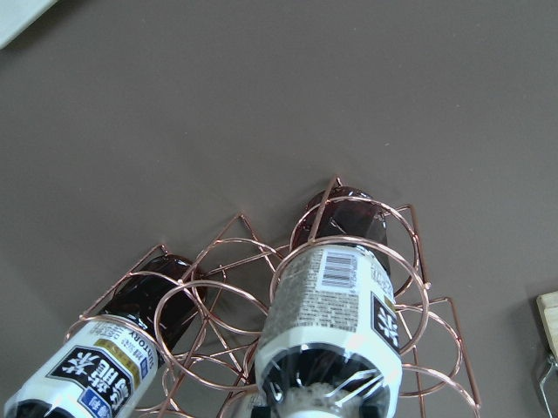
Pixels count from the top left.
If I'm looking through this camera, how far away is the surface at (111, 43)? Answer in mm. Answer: 299 mm
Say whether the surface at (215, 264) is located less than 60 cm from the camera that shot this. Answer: yes
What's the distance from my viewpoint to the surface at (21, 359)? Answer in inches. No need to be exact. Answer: 19 in
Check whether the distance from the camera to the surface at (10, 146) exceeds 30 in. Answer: no
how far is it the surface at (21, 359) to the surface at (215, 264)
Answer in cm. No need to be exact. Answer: 31 cm
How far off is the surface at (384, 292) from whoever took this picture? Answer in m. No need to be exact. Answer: 0.20 m
